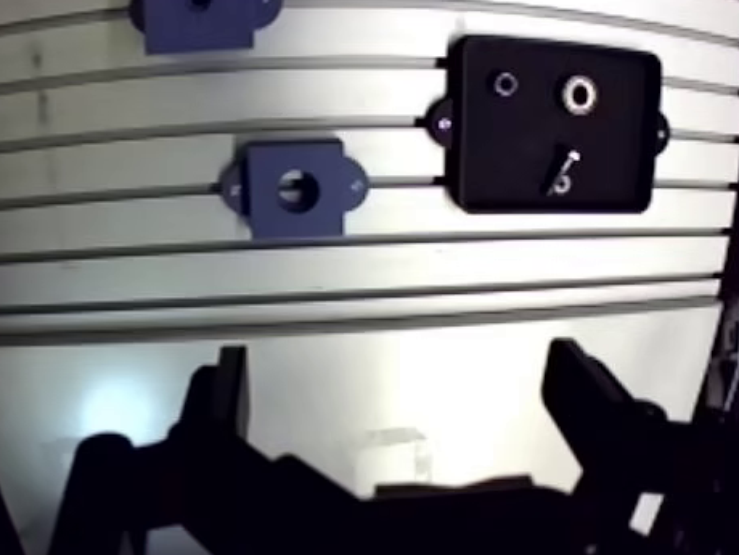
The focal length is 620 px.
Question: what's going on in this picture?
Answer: a dark gripper hovers over a pale slotted surface holding two blue blocks and a black tray with small metal parts in it.

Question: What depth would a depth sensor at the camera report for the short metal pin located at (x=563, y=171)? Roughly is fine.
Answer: 52 cm

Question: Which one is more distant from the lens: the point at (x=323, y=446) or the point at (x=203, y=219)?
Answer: the point at (x=323, y=446)

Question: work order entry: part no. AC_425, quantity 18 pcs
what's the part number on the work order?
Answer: AC_425

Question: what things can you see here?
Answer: black tray, metal rings, a small pin, blue blocks, slotted surface, gripper fingers

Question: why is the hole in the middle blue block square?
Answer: it isn't, the hole is round

